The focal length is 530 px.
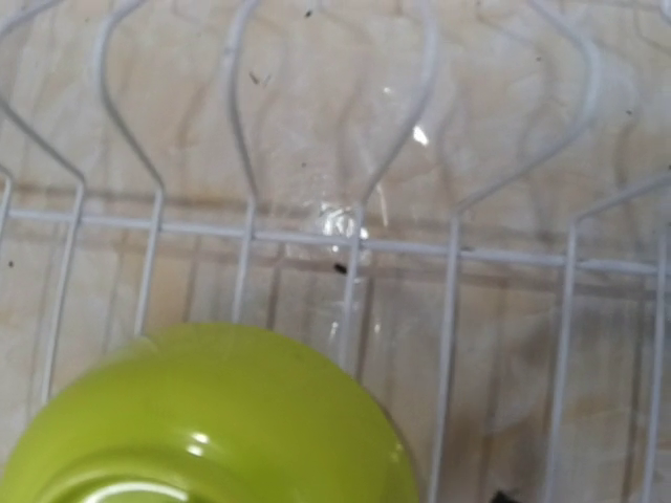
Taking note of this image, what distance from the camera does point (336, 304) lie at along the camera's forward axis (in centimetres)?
17.0

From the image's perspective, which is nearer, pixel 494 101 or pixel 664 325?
pixel 664 325

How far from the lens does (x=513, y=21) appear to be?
0.588ft

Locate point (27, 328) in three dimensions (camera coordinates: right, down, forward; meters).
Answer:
(-0.114, 0.029, 0.185)

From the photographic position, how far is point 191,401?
0.10 metres

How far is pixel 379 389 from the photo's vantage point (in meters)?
0.16

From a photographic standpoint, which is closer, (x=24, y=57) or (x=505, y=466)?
(x=505, y=466)

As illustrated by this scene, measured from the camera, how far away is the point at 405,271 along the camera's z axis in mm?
169

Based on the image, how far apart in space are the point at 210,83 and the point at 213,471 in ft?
0.48

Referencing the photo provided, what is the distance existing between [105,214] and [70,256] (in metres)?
0.02

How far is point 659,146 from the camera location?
0.16m

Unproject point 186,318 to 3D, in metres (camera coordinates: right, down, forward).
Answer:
(-0.049, 0.022, 0.176)

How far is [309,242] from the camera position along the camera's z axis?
6.89 inches

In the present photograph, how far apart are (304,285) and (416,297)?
0.04 meters

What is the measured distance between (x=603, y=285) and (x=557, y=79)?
2.87 inches

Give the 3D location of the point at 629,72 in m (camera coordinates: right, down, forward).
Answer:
(0.107, -0.064, 0.170)

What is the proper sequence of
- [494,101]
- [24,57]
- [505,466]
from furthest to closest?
[24,57] > [494,101] > [505,466]

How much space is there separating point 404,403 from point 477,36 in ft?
0.42

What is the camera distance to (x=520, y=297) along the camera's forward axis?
16.2 centimetres

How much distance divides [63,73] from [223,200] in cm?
9.5

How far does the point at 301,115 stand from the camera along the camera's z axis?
183mm

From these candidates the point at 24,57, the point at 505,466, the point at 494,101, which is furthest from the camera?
the point at 24,57
